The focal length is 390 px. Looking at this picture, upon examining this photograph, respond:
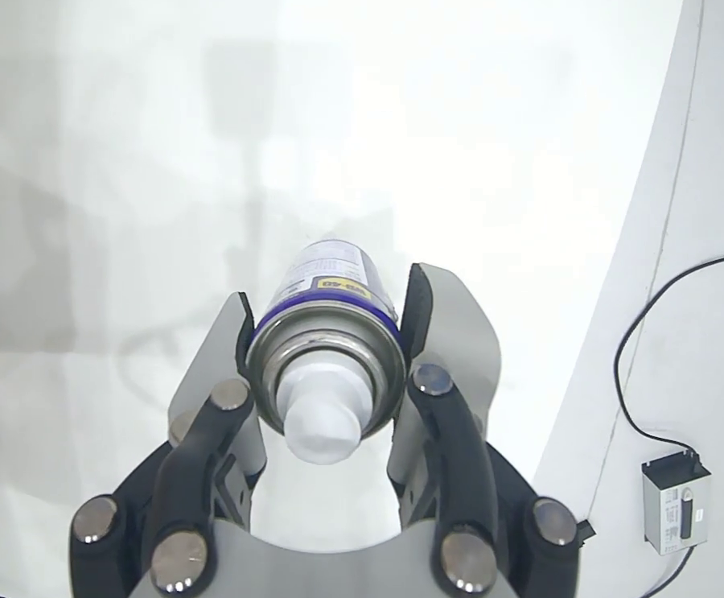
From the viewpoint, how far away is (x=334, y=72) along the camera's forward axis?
17.4 centimetres

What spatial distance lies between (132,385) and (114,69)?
0.574 ft

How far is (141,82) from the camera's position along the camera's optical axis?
17.3cm

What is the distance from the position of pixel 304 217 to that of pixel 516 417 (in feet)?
0.561

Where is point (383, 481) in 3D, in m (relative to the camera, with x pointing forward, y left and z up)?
(0.257, -0.013, -0.118)

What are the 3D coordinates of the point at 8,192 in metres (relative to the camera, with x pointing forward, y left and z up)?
(0.189, 0.190, 0.056)

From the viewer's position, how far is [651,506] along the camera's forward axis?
92.7 cm

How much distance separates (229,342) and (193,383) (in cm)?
1.5

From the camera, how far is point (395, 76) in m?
0.175

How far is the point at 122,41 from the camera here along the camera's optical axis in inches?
6.54

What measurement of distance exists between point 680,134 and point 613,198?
0.716m

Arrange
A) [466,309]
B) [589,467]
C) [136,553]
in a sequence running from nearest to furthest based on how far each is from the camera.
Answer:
[136,553] < [466,309] < [589,467]

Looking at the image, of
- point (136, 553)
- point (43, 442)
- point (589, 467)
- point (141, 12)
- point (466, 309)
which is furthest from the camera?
point (589, 467)

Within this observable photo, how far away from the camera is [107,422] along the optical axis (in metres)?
0.240

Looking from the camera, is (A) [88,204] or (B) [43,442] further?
(B) [43,442]

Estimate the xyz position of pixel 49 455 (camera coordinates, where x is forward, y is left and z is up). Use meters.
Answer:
(0.249, 0.208, -0.106)

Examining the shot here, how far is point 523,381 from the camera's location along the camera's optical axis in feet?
0.761

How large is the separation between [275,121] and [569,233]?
160 mm

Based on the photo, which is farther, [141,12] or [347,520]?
[347,520]

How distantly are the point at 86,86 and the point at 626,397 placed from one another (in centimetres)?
103.4

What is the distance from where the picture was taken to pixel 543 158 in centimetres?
19.0

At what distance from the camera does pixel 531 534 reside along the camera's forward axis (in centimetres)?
7.3

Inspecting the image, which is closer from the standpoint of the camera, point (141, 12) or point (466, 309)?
point (466, 309)
